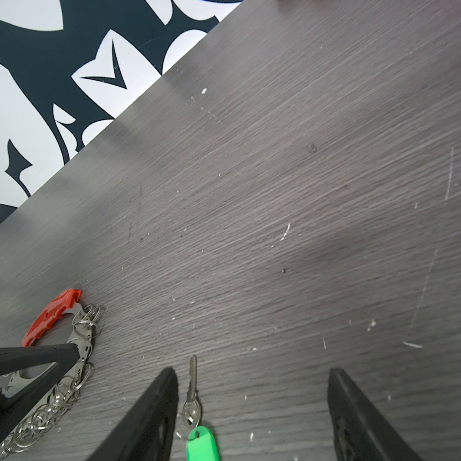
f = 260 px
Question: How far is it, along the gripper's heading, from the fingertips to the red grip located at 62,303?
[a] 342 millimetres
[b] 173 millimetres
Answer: [b]

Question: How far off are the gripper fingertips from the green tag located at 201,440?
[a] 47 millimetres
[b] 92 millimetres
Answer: [b]

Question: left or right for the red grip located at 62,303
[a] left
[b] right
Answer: [a]

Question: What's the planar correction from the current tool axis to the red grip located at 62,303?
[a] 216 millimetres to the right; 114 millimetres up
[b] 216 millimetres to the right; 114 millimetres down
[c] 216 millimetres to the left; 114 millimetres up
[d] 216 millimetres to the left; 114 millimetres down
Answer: [d]

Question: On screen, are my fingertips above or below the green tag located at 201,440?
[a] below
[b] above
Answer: [b]

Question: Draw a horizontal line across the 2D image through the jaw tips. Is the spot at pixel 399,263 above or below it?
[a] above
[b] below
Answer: [a]

